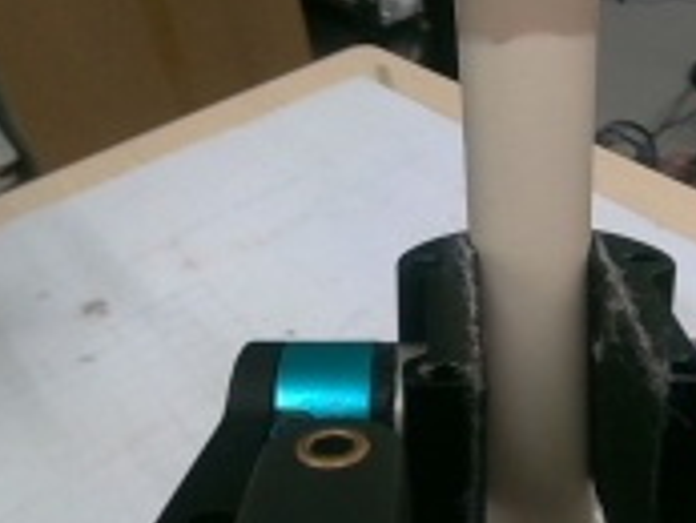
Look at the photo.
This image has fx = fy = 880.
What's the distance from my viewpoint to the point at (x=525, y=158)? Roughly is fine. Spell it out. Nine centimetres
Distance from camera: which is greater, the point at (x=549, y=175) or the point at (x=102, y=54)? The point at (x=102, y=54)
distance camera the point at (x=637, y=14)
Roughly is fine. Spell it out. Two hundred forty-three centimetres
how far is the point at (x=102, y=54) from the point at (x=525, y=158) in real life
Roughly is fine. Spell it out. Two hundred seventeen centimetres
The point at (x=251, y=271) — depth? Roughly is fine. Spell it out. Sixty-four centimetres
